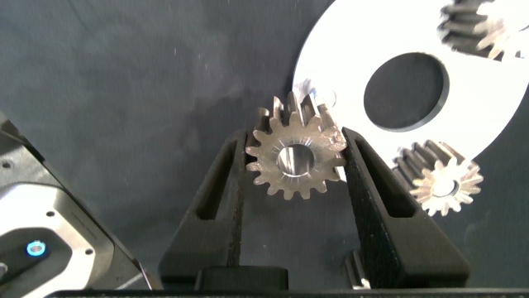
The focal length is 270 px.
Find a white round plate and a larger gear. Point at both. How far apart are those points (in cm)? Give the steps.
White round plate: pixel (347, 74), depth ≈ 16.0 cm
Larger gear: pixel (294, 161), depth ≈ 11.2 cm
Offset across the image ≈ 6.1 cm
Depth offset = 16.0 - 11.2 = 4.8 cm
Straight-line distance = sqrt(offset across the image^2 + depth offset^2) = sqrt(6.1^2 + 4.8^2) = 7.8 cm
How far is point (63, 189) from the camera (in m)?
0.30
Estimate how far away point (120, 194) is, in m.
0.21
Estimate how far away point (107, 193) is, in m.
0.21
